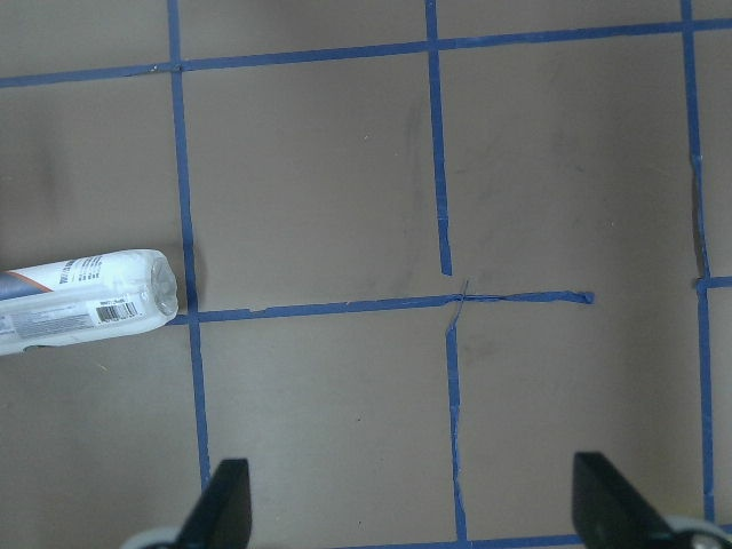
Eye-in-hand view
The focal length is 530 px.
How far away does pixel column 77, row 335 sit from the point where this was shot (metres)?
0.47 m.
Estimate depth: pixel column 40, row 277. In metres, please.
0.46 m.
Tell me the distance from the viewpoint to pixel column 565, row 110. In metres, please.
0.49 m.
